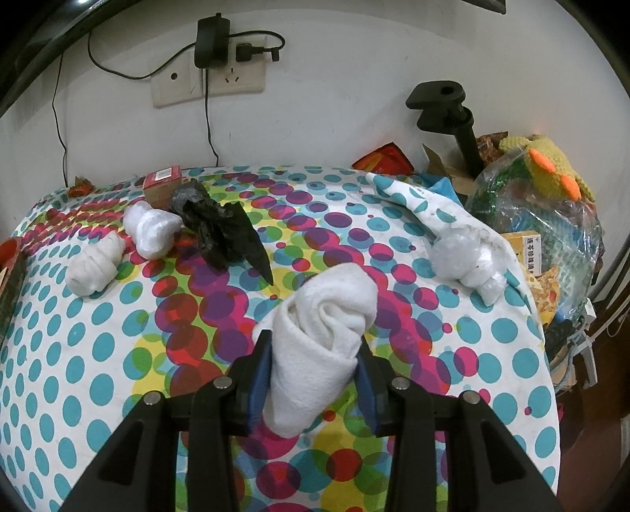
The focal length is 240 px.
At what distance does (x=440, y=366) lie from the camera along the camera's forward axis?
13.5 cm

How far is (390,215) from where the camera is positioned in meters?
0.254

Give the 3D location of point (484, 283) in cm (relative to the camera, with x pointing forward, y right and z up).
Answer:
(16.2, 14.4, -0.9)

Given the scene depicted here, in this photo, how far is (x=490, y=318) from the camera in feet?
0.523

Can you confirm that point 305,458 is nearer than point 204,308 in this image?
Yes

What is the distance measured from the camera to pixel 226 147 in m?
0.310

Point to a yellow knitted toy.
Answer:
(551, 166)

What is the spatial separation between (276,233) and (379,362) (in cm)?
16.1

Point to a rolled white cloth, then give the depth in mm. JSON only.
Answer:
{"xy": [323, 339], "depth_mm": 92}

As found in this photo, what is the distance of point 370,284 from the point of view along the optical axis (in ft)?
0.339

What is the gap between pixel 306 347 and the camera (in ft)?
0.293

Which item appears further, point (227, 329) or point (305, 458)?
point (227, 329)

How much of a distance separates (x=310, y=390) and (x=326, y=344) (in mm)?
21

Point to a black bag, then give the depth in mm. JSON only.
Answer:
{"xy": [225, 232], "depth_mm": 172}

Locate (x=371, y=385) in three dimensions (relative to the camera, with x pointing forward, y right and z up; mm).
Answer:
(74, 21, -38)

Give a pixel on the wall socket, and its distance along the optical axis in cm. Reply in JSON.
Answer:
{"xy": [214, 79], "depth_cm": 22.7}

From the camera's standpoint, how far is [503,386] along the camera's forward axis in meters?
0.118

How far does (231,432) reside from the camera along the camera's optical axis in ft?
0.203

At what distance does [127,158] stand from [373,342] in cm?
45.3

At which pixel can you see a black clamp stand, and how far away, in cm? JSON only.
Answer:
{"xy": [453, 114], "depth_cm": 21.1}

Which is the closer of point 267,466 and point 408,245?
point 267,466

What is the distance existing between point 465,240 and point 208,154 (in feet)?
1.158

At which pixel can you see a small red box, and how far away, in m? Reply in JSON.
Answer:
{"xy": [163, 185], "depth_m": 0.212}
